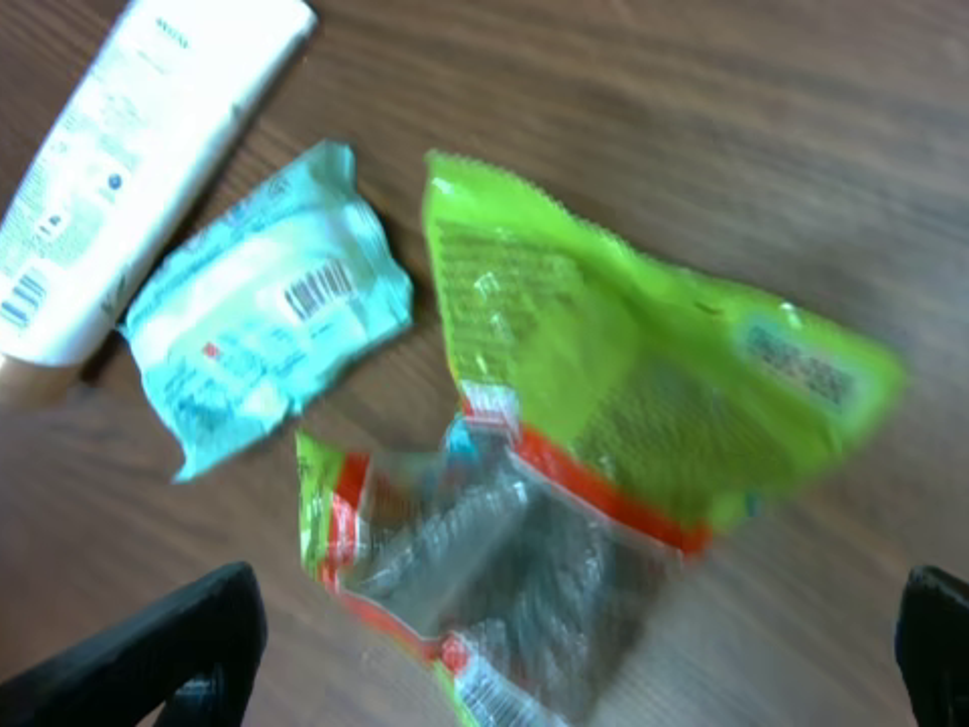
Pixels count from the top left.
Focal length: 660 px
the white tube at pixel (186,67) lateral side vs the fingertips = left
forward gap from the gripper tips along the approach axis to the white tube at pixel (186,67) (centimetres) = 20.9
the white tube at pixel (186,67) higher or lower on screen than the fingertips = higher
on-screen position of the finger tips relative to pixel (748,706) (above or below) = above
